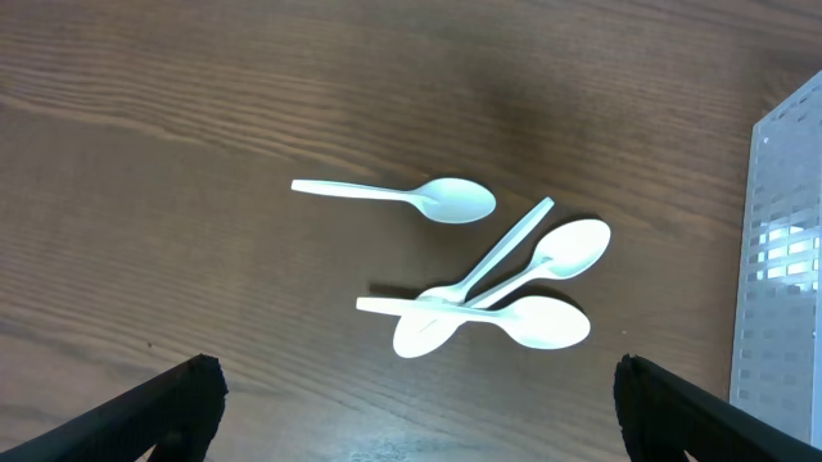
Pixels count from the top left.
Report fingertip-to-spoon at (452, 199) range.
24.6 cm
